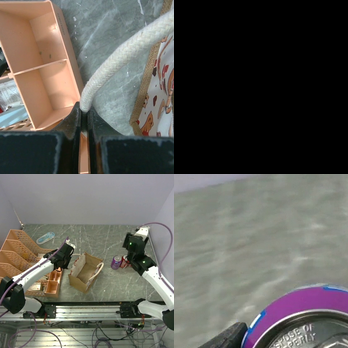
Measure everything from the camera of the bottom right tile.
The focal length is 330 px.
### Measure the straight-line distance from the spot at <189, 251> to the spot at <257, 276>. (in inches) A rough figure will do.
5

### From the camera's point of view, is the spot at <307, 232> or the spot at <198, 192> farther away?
spot at <198, 192>

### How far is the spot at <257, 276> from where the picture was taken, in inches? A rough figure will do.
20

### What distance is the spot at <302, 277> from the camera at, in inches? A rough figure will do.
19

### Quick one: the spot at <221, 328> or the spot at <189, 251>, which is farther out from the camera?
spot at <189, 251>

